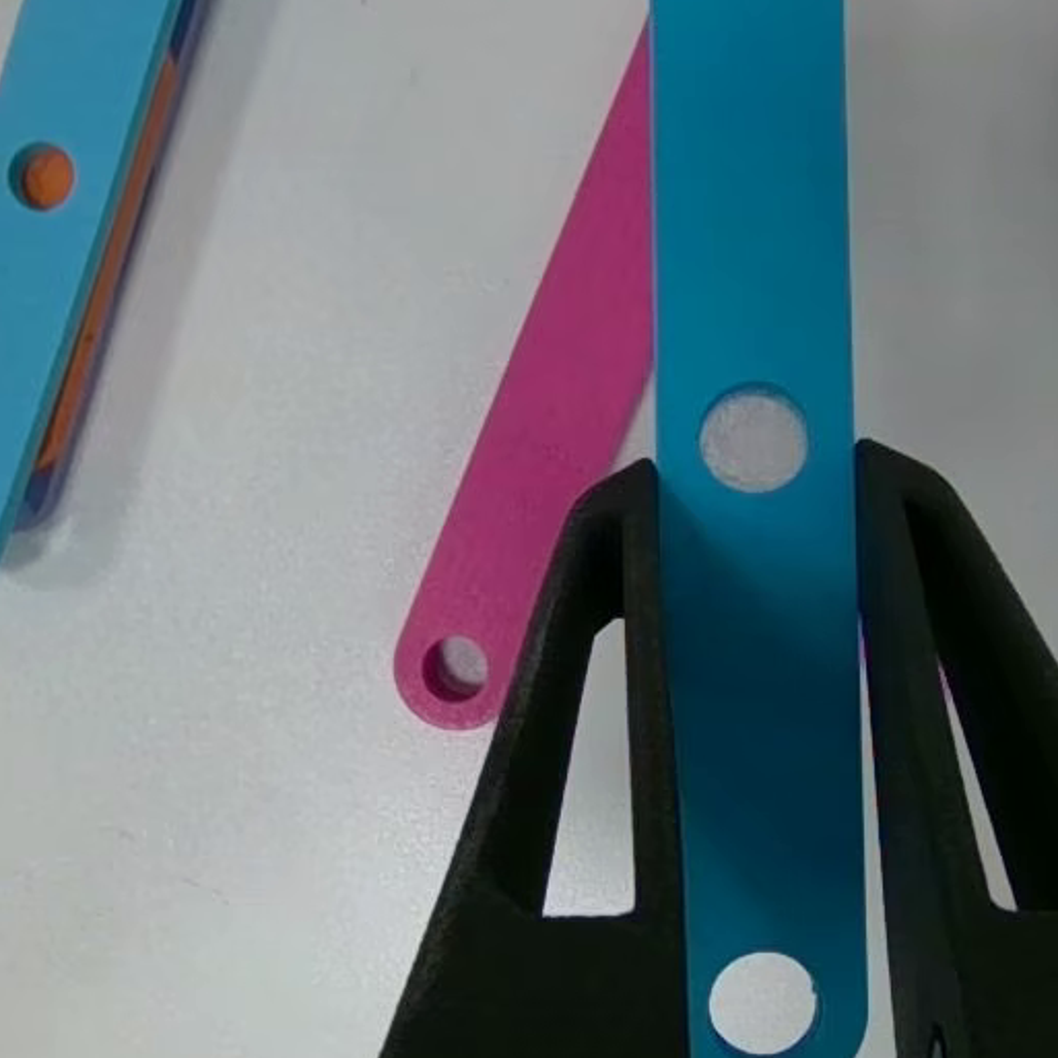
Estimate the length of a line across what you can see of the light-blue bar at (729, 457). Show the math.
Physical size ≈ 1.8 cm
Opposite edges: (656, 460), (852, 454)
Size in the image = √((852 − 656)² + (460 − 454)²) = 196 px
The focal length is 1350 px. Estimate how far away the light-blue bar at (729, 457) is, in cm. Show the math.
Distance from the camera = focal length × physical size ÷ size in the image = 1350 × 1.8 ÷ 196 = 12.4 cm
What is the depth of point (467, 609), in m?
0.18
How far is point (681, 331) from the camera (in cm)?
12.5
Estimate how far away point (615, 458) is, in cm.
18.4
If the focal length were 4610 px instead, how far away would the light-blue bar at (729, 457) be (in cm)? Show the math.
Distance from the camera = focal length × physical size ÷ size in the image = 4610 × 1.8 ÷ 196 = 42.3 cm
